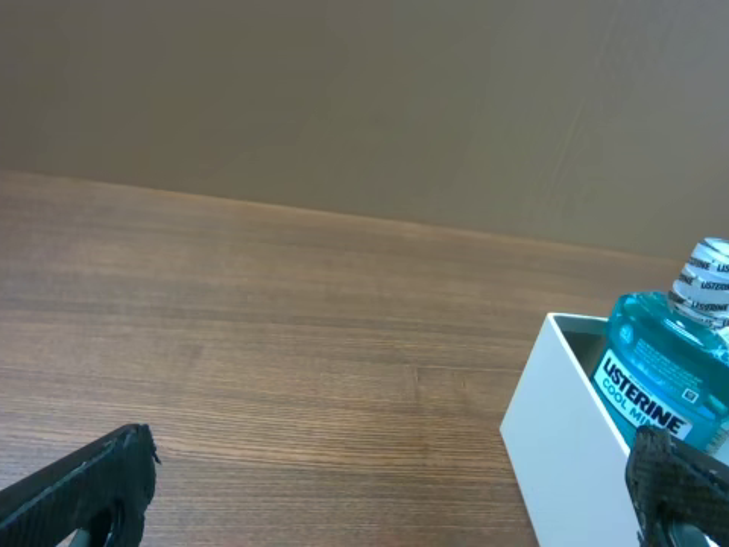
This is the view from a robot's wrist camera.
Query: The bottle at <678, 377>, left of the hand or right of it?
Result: right
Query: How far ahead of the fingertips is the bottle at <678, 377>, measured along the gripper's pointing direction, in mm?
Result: 122
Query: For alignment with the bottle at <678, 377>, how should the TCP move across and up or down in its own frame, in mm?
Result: 139 right, 78 down
